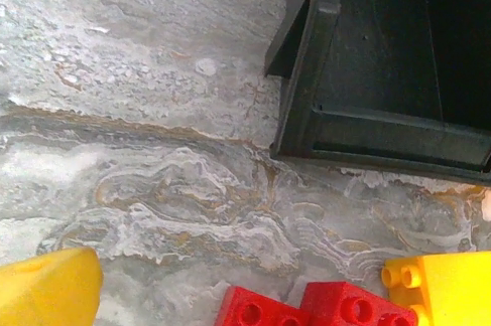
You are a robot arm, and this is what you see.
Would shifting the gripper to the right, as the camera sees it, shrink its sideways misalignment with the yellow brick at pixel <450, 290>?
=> Yes.
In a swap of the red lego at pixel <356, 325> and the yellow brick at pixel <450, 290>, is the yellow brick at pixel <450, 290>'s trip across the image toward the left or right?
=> Left.
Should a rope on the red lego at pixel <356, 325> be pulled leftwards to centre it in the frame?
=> Yes.
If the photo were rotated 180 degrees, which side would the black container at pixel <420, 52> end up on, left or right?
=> Left.
